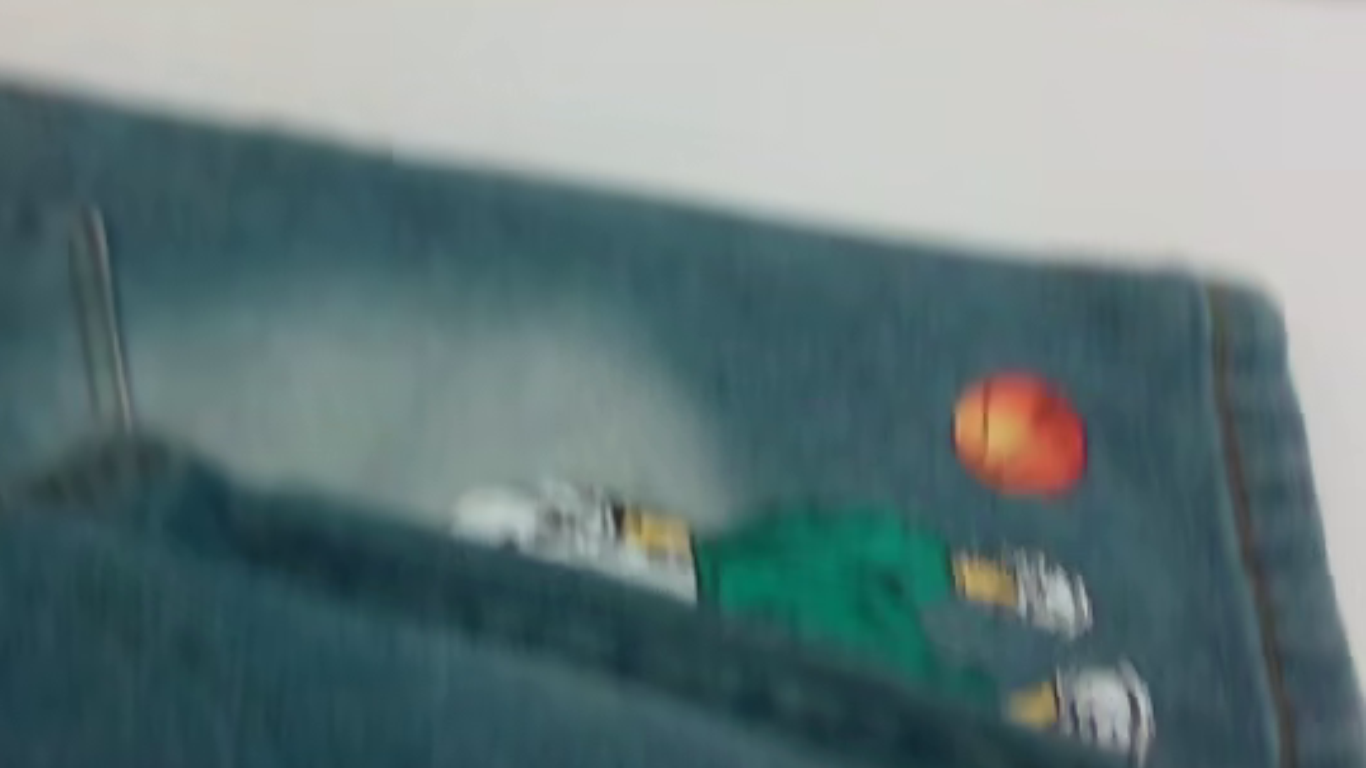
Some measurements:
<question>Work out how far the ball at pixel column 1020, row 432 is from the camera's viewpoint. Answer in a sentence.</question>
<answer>The z-distance from the camera to the ball at pixel column 1020, row 432 is 12.8 in.</answer>
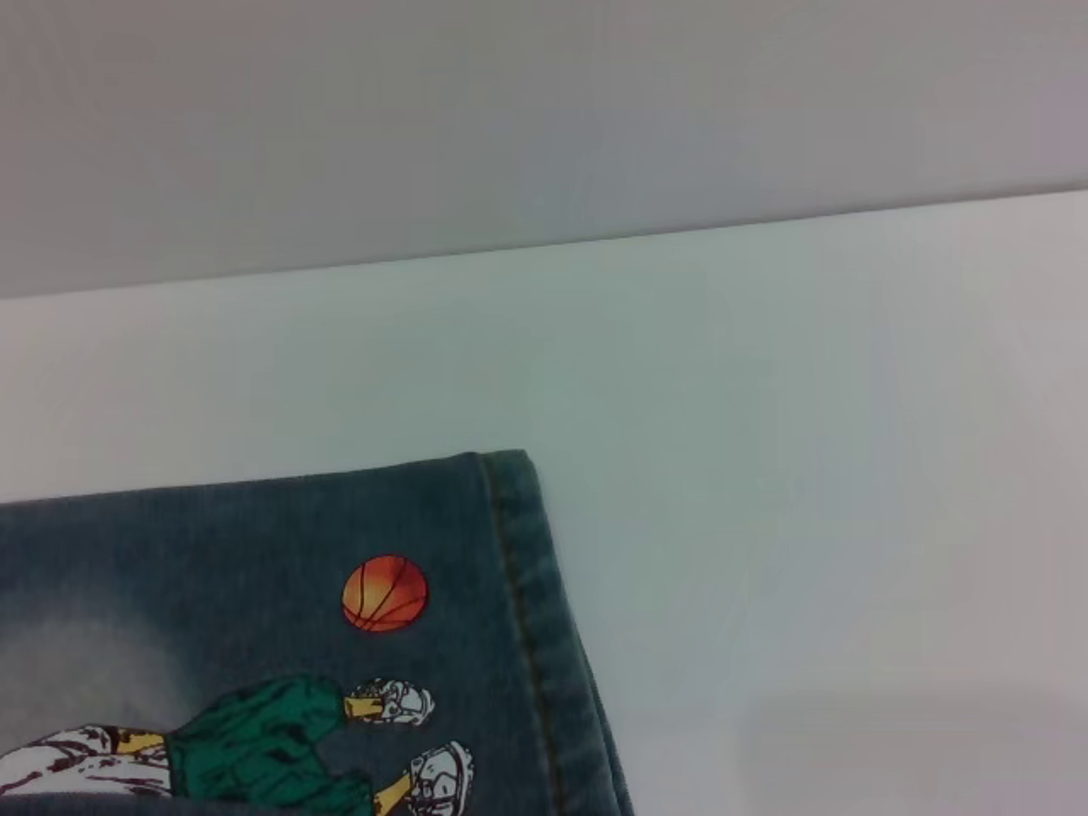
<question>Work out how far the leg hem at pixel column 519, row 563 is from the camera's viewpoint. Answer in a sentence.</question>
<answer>The z-distance from the camera to the leg hem at pixel column 519, row 563 is 13.3 in.</answer>
